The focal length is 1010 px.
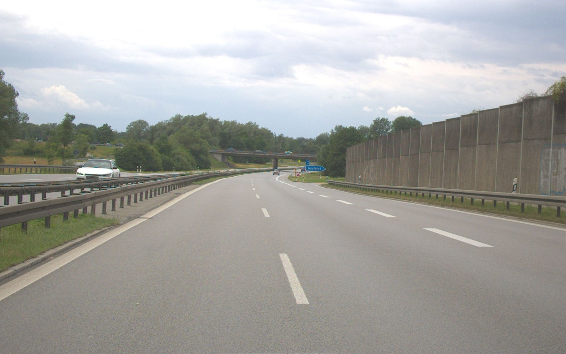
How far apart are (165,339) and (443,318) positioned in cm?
300

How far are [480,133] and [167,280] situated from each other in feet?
127

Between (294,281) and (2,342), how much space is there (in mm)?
5346

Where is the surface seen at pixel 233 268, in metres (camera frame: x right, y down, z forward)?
(-0.71, 1.40, 14.96)

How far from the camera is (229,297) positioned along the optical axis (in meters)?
11.8

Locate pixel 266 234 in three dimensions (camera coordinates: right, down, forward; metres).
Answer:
(-0.33, 1.33, 22.21)

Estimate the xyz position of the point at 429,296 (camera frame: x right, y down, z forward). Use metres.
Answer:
(1.79, 1.47, 12.17)

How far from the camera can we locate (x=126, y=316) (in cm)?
1024

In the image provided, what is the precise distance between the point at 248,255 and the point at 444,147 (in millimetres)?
43582

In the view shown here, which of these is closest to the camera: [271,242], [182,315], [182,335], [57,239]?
[182,335]

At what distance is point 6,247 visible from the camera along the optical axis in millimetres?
15158

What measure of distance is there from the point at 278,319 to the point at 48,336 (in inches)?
92.4

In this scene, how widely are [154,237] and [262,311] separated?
1054cm

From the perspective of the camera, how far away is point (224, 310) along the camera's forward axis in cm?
1071

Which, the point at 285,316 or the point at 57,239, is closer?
the point at 285,316

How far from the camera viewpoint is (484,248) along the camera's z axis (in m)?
19.5

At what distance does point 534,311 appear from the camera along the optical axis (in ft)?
35.9

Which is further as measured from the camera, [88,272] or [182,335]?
[88,272]

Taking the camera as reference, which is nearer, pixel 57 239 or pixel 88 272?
pixel 88 272

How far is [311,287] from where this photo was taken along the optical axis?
12787 millimetres

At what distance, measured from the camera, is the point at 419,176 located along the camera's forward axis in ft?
223

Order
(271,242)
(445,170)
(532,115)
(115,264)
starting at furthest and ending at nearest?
1. (445,170)
2. (532,115)
3. (271,242)
4. (115,264)

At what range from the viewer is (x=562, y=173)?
36.4m
